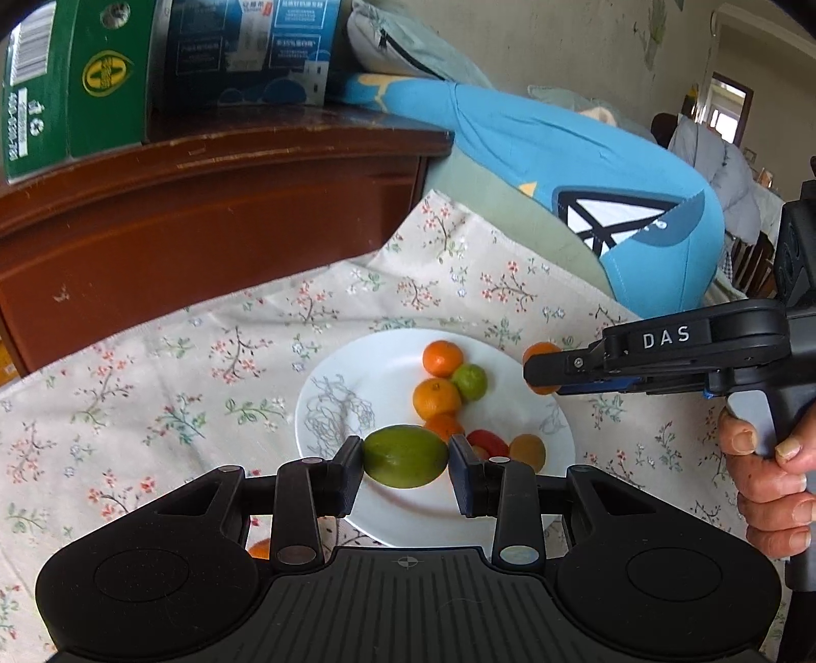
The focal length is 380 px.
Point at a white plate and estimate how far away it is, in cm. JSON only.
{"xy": [358, 392], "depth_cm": 28.4}
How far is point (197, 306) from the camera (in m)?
0.30
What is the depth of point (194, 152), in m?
0.21
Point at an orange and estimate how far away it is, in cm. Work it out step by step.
Pixel: (443, 357)
Opposite edges: (428, 372), (454, 344)
Size in the image = sqrt((454 - 428)^2 + (372 - 344)^2) = 38 px
Physical size: about 3.1 cm
Depth = focal length * physical size / size in the image = 380 * 3.1 / 38 = 31.0 cm
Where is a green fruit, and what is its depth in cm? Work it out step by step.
Pixel: (401, 457)
Opposite edges: (405, 425), (405, 488)
Size in the image = 488 - 425 = 63 px
Physical size: about 2.5 cm
Depth = focal length * physical size / size in the image = 380 * 2.5 / 63 = 15.1 cm
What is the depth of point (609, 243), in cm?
28.8
